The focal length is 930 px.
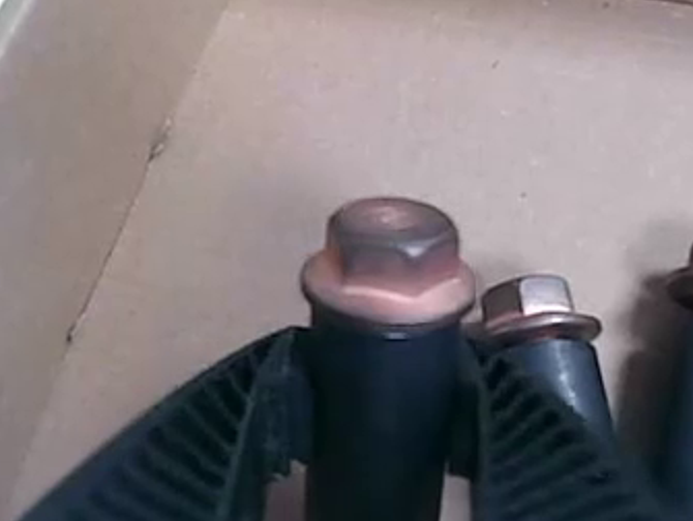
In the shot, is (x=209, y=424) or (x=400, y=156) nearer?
(x=209, y=424)

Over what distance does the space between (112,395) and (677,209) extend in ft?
0.36

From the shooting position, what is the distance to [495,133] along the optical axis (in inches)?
7.25

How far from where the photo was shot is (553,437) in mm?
107

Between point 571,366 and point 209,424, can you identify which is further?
point 571,366

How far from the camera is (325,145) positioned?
0.622 feet

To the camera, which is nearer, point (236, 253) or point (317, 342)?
point (317, 342)

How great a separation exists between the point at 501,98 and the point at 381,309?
9.0 cm

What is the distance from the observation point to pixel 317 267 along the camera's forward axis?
11.7 centimetres

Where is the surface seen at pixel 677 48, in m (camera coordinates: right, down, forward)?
(0.067, -0.043, 0.186)

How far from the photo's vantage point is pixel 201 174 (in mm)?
192

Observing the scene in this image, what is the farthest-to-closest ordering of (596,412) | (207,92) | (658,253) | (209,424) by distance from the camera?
(207,92) → (658,253) → (596,412) → (209,424)

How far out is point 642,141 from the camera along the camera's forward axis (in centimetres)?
17.8

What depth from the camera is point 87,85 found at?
0.553ft

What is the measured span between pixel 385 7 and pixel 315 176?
45 mm

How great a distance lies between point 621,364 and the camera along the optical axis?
15.9cm

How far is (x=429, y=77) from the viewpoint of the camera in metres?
0.19

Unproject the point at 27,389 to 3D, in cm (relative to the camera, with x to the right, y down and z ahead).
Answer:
(-5.6, 2.3, 16.8)

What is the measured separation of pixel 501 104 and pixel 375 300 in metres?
0.09

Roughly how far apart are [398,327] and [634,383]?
0.211 ft

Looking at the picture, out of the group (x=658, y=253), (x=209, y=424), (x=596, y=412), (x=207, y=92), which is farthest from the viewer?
(x=207, y=92)

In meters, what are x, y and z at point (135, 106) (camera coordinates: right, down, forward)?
(-0.041, -0.030, 0.184)
